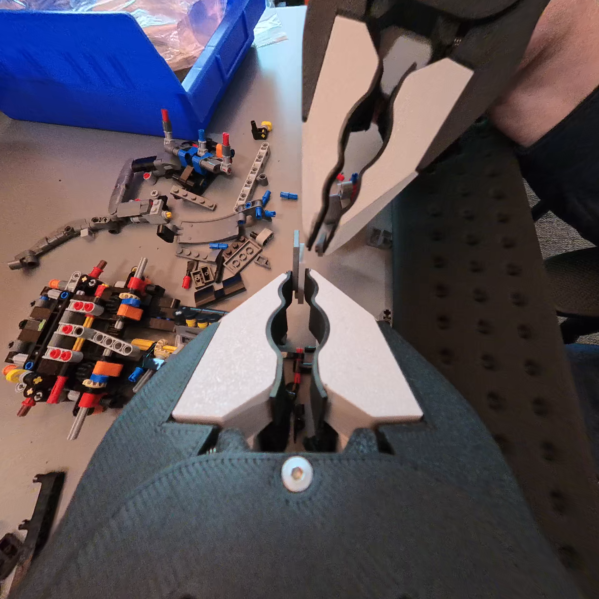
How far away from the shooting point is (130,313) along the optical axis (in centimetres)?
17.7

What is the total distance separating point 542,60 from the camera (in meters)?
0.161

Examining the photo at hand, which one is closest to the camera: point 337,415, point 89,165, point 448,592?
point 448,592

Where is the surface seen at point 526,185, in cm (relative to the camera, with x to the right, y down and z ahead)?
(88.0, -44.1, 97.3)

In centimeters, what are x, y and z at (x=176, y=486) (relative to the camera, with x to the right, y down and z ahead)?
(-2.3, 3.5, 4.7)

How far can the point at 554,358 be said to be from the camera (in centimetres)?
14.8

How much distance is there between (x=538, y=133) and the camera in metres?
0.198

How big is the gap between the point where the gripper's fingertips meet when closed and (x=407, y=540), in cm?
12.5

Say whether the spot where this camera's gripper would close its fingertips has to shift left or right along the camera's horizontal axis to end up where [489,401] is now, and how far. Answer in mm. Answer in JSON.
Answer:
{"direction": "right", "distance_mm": 107}

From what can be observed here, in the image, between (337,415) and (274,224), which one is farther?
(274,224)

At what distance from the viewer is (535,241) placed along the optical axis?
0.176 metres

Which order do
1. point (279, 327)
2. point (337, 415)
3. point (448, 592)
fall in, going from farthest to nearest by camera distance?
point (279, 327) > point (337, 415) > point (448, 592)

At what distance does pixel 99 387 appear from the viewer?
0.532 feet

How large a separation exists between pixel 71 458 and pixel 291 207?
0.248 metres

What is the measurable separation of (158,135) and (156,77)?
7.9 cm

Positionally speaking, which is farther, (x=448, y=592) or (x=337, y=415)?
(x=337, y=415)

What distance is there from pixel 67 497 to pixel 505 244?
1.106ft

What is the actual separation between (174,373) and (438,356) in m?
0.145

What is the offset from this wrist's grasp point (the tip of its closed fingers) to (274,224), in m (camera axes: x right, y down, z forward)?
(-0.022, -0.052, 0.072)

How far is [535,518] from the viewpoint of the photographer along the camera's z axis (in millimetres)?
122

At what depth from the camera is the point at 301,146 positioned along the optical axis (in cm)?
25.4

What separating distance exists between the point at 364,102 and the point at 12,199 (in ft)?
1.186

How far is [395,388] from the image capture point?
0.229ft

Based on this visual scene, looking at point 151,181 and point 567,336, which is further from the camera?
point 567,336

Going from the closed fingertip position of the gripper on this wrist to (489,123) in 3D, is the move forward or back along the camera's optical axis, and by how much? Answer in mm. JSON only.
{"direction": "forward", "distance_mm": 66}

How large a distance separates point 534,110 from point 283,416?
0.940ft

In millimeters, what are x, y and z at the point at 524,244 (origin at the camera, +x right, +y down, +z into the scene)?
(157, -38, 175)
